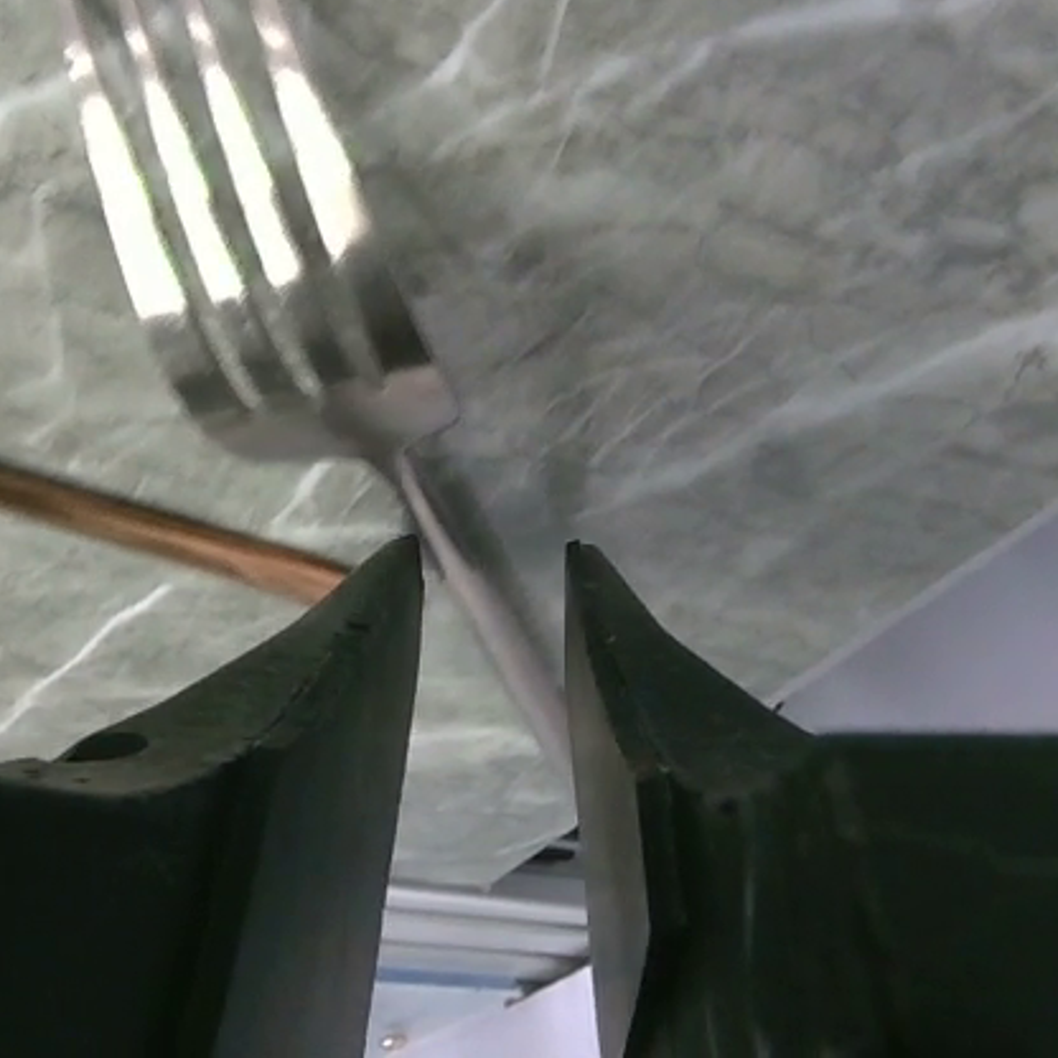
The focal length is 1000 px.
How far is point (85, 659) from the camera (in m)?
0.169
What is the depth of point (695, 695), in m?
0.088
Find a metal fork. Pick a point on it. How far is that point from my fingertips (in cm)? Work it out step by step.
Where the fingertips would meet: pixel (487, 566), depth ≈ 14.9 cm
Metal fork: pixel (275, 314), depth ≈ 10.7 cm
Forward = object depth − fingertip depth = 10.7 − 14.9 = -4.2 cm
Right of the fingertips ≈ -2.1 cm
Down from the fingertips ≈ -3.2 cm
Total distance = √(forward² + right² + down²) = √((-4.2)² + (-2.1)² + (-3.2)²) = 5.7 cm
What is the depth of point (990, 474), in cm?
15.1
